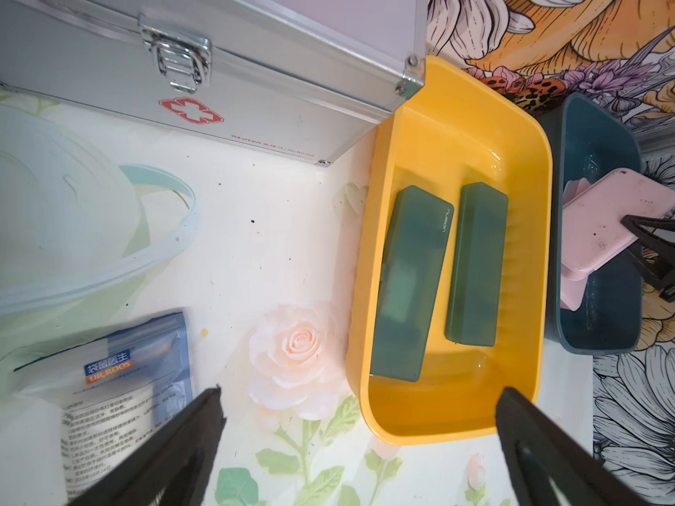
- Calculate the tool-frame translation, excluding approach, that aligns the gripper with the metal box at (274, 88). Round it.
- 5 cm to the left, 9 cm up
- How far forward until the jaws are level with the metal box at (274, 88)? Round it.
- 14 cm
